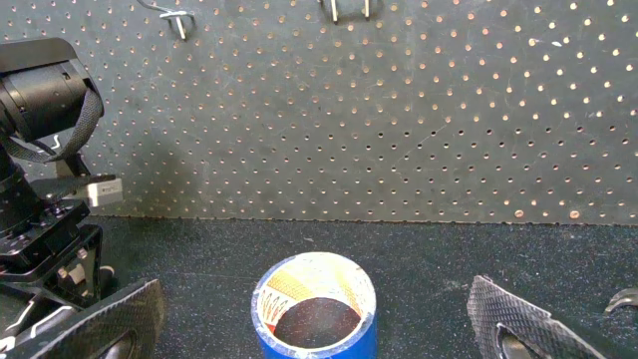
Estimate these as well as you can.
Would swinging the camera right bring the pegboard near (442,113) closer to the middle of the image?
yes
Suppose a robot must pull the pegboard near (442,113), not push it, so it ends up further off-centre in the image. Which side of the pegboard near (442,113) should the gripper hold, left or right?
right
